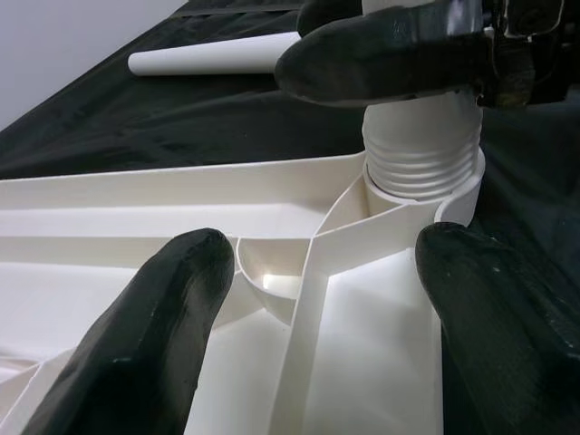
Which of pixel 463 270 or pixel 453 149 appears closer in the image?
pixel 463 270

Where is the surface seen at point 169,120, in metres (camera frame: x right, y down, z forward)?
(-0.135, -0.105, 0.402)

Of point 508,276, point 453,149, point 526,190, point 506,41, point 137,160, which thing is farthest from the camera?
point 137,160

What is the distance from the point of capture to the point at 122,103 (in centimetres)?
50.4

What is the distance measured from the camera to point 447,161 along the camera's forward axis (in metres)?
0.150

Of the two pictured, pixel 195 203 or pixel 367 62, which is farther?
pixel 195 203

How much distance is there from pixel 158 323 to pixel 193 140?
0.324 m

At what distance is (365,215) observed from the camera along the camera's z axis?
19.7cm

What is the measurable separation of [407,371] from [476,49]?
0.115m

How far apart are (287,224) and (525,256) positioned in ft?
0.428

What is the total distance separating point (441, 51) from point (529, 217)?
0.137 m

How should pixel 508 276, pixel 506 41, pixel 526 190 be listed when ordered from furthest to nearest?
pixel 526 190 → pixel 506 41 → pixel 508 276

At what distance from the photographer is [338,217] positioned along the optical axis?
0.188 metres

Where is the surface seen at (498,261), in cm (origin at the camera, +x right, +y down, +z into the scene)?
(4.0, 0.8, 7.0)

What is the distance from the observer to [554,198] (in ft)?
0.639

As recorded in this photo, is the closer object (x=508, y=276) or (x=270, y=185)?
(x=508, y=276)

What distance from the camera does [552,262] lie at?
17.5cm

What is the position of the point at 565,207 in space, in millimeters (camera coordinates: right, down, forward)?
(141, -5, 189)

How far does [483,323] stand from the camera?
68 mm

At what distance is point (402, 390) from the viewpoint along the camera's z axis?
5.51 inches

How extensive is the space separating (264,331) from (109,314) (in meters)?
0.136

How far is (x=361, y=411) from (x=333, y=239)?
7.1cm

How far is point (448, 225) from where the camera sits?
94 millimetres
